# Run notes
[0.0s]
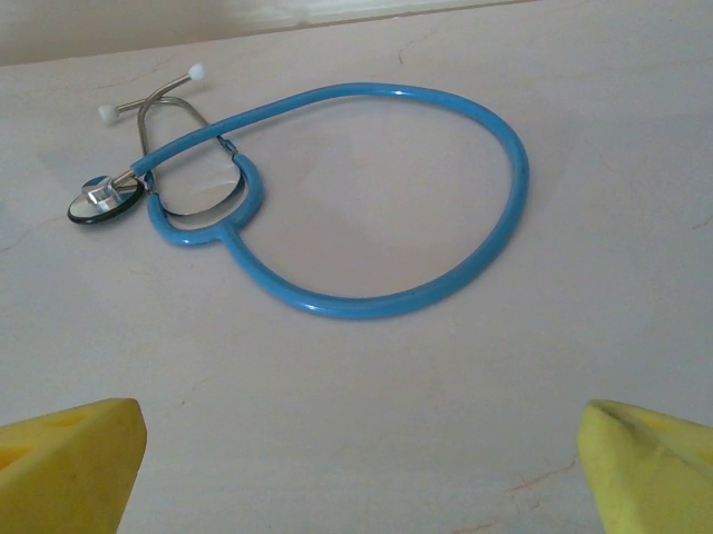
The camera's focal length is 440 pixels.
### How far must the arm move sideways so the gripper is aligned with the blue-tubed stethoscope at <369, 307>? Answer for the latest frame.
right by 0.4 centimeters

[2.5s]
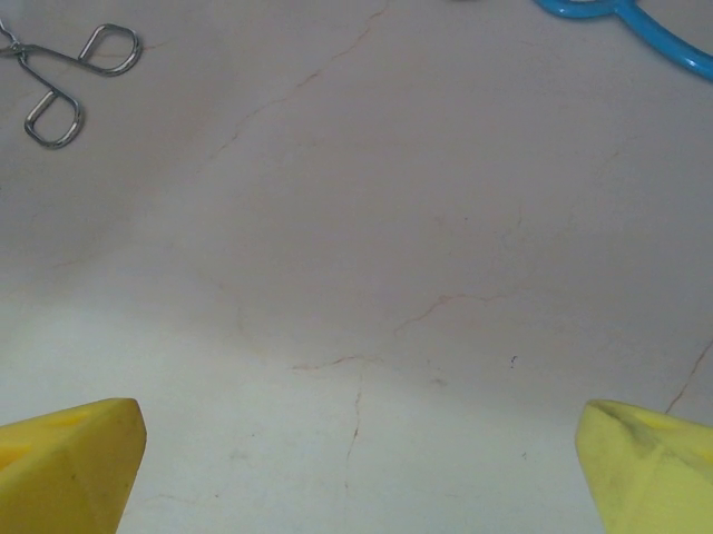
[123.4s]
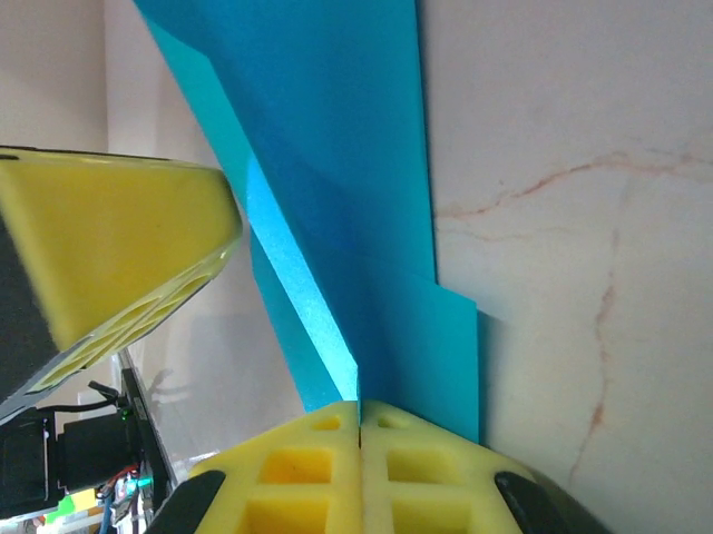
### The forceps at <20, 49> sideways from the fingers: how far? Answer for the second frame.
left by 26.5 centimeters

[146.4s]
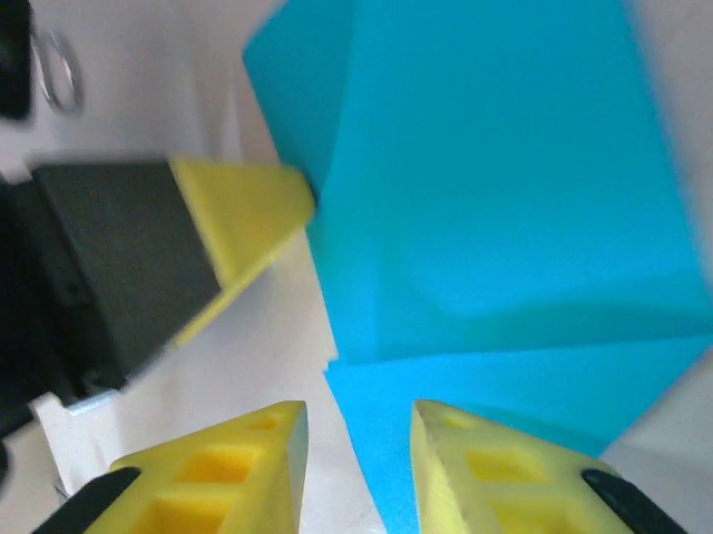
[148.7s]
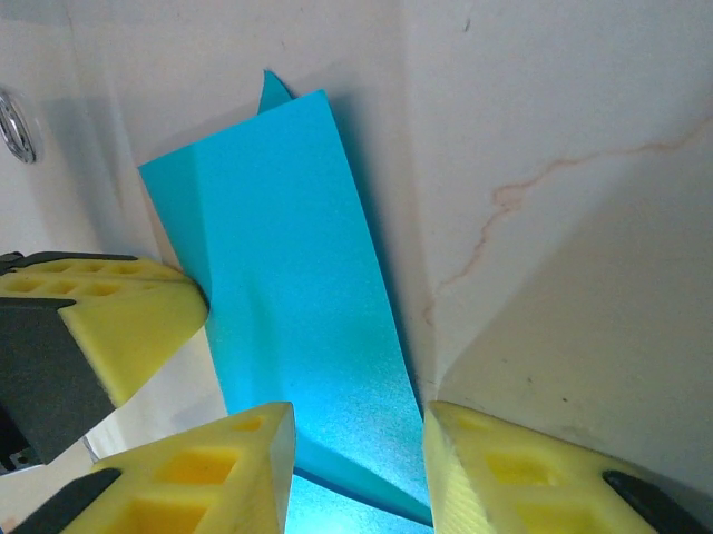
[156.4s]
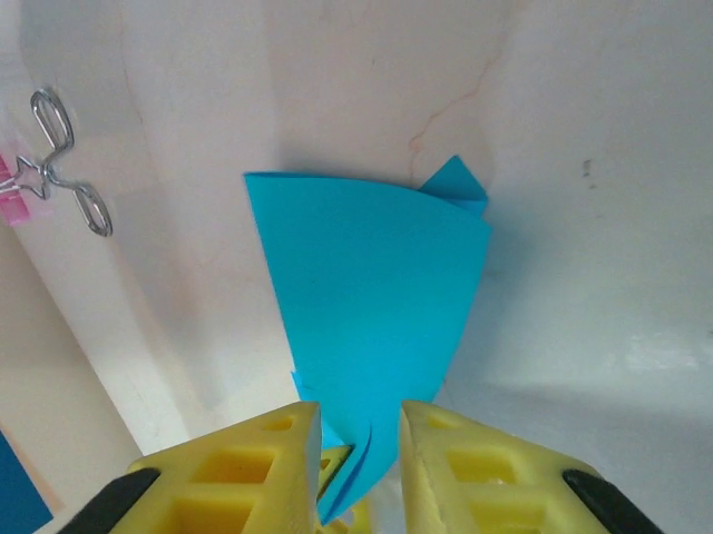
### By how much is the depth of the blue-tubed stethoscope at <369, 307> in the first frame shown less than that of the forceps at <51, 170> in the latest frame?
17.2 centimeters

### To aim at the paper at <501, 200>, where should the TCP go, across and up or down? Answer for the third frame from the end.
right by 3.1 centimeters and up by 4.2 centimeters

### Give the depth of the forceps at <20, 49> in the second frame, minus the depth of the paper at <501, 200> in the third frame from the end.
24.1 centimeters

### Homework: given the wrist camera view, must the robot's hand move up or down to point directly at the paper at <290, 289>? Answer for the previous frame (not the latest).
up

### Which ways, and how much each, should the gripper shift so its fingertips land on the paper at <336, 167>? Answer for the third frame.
left by 0.5 centimeters, up by 5.0 centimeters and forward by 2.0 centimeters

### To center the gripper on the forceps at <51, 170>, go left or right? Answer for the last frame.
left

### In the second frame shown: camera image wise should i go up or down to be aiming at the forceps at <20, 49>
up

